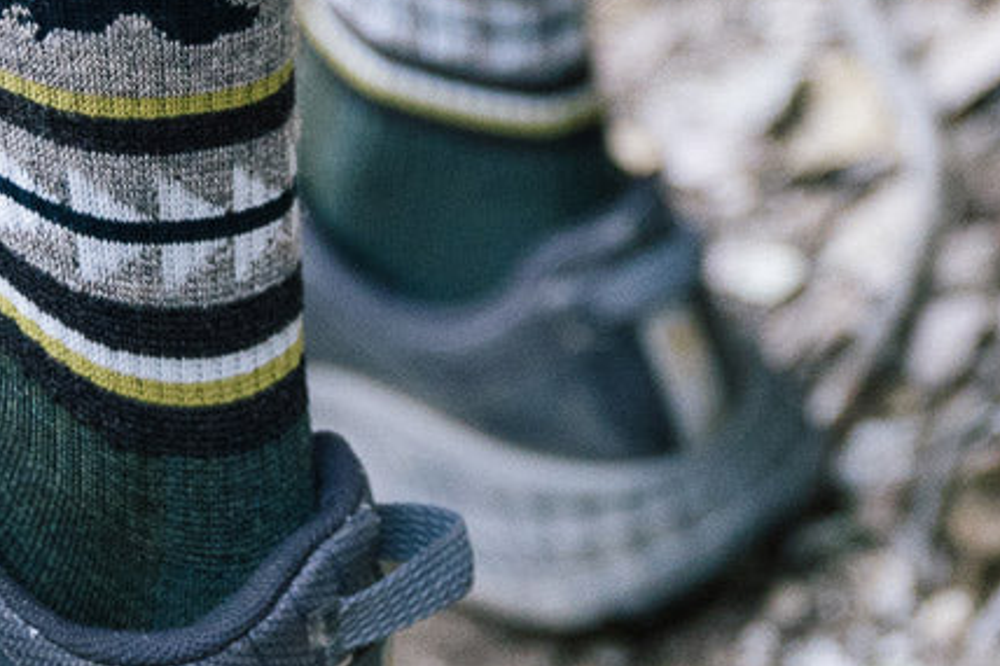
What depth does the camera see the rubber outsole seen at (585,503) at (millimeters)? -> 914
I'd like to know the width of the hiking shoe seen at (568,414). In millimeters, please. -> 111
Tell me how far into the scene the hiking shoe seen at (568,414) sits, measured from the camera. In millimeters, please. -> 909
